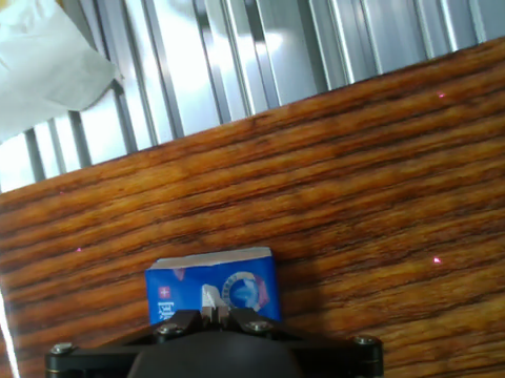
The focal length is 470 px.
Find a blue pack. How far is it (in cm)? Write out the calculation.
Pixel: (223, 278)
Edge pixels: (147, 296), (276, 283)
Size in pixels = √((276 - 147)² + (296 - 283)²) = 130 px
Physical size ≈ 9.1 cm
Depth = focal length · physical size / size in pixels = 470 · 9.1 / 130 = 32.9 cm
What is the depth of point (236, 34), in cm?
37.8
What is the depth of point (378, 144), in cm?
36.7
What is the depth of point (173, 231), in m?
0.381
